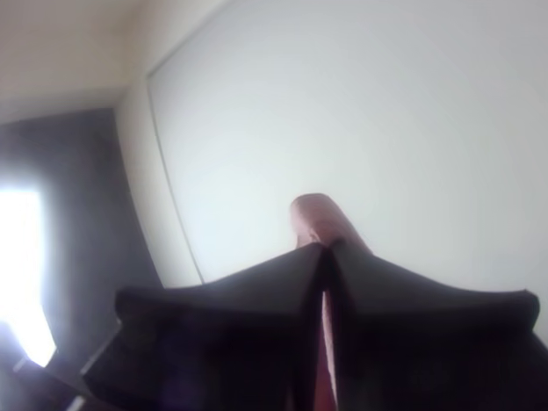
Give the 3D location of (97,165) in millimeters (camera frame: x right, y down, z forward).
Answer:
(-1130, -209, 1659)

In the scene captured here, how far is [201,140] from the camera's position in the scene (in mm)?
1101

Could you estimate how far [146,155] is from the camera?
58.66 inches

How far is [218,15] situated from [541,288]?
4.102 ft

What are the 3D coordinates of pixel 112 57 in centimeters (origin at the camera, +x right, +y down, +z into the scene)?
(-94.9, -77.4, 137.4)

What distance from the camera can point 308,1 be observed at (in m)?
0.65

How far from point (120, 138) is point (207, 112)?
3.341 ft

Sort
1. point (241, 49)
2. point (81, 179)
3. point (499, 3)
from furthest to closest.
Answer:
point (81, 179) → point (241, 49) → point (499, 3)

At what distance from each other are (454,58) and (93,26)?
1.69 meters

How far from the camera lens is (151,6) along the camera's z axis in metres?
1.15

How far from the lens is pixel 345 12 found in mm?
598

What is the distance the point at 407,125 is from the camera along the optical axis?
0.59 m

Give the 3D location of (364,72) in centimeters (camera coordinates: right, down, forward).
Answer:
(20.2, -30.4, 62.0)

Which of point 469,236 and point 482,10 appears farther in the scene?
point 469,236

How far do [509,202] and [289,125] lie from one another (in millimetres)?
592

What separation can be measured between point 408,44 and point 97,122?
183.3 centimetres

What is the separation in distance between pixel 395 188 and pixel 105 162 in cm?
173.4

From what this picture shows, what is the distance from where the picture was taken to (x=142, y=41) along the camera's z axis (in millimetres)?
1266

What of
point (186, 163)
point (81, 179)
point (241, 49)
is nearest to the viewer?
point (241, 49)

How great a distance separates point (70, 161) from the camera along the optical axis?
1.52 m

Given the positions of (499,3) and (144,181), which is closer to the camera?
(499,3)

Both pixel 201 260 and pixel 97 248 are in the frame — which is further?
pixel 97 248

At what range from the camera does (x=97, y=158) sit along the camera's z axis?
65.47 inches
